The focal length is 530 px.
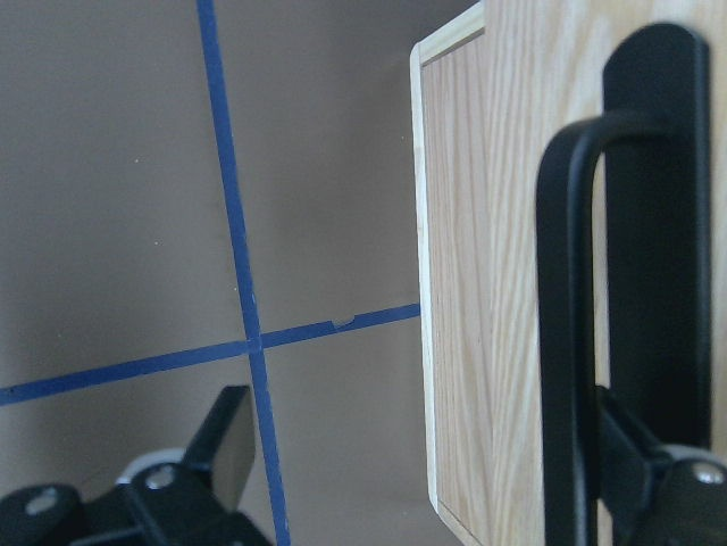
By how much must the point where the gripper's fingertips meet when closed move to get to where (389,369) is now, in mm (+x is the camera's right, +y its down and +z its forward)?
(0, 32, 226)

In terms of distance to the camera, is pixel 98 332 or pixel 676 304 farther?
pixel 98 332

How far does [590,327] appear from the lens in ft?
0.421

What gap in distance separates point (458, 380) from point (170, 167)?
0.730 feet

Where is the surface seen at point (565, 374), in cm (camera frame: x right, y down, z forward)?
(4.7, 2.5, 13.1)

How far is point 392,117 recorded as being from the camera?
1.191ft

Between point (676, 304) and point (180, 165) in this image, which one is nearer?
point (676, 304)

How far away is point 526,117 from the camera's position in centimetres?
21.3

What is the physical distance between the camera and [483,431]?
32.4 cm

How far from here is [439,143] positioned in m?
0.339

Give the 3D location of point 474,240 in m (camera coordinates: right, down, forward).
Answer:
(0.059, -0.018, 0.312)

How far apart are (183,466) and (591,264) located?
0.334ft

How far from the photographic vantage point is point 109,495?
0.344 feet

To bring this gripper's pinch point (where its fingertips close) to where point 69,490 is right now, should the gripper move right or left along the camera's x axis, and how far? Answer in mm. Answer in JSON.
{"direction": "left", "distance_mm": 67}

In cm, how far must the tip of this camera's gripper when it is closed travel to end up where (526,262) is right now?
9.4

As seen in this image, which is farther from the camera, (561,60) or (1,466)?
(1,466)

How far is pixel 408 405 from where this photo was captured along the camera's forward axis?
15.54 inches

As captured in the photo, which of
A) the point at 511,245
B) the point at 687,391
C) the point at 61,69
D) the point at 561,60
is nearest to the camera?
the point at 687,391

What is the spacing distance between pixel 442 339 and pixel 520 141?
17.4cm

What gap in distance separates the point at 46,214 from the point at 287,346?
0.162 metres

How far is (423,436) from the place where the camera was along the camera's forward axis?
0.403m

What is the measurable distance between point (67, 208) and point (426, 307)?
0.234 meters

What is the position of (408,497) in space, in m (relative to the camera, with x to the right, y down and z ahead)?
(0.027, 0.172, 0.404)

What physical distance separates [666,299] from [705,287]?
11 mm

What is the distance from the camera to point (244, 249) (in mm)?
339

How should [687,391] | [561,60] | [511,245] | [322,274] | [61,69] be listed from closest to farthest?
[687,391]
[561,60]
[511,245]
[61,69]
[322,274]

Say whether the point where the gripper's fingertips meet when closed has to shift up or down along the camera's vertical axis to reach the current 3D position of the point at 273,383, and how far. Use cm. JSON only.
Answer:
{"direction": "down", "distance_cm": 3.7}
